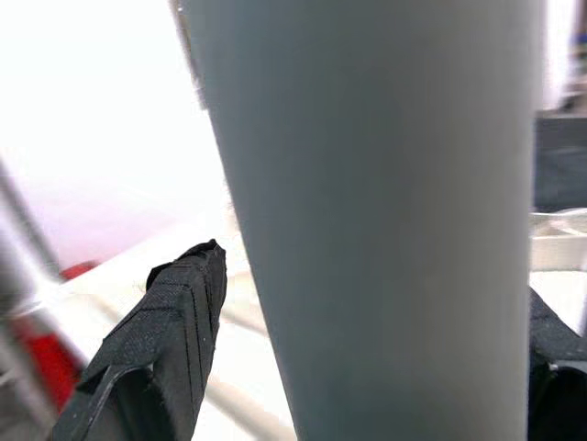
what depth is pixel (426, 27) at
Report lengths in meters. About 0.042 m.
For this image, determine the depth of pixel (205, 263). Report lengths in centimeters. About 8.7 cm.
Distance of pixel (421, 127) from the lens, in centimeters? About 4.5 cm.
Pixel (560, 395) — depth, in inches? About 2.3 in.
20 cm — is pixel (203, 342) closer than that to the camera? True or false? True.
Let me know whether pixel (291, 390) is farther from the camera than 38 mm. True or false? True.
